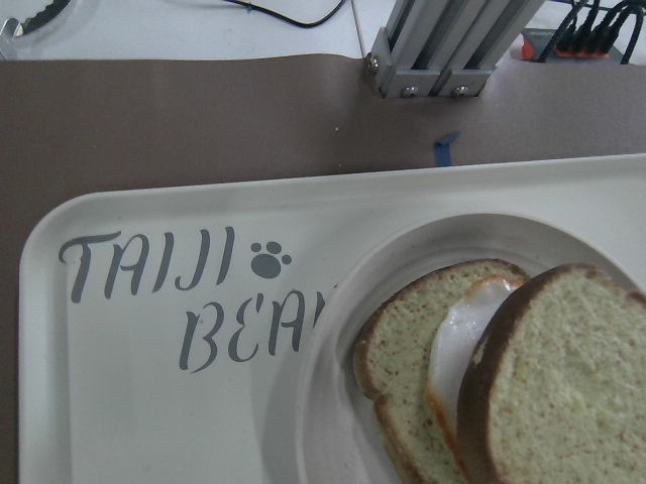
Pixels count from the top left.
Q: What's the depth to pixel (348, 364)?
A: 8.7 inches
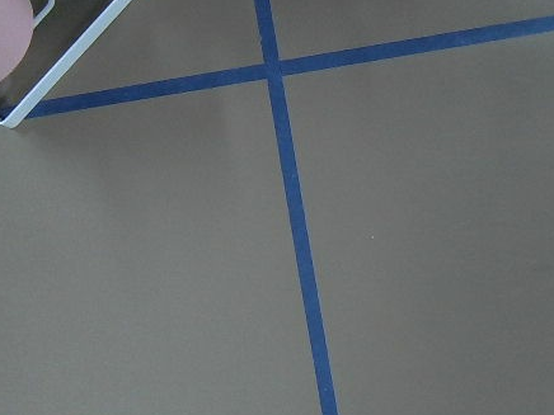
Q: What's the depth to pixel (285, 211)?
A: 14.8 inches
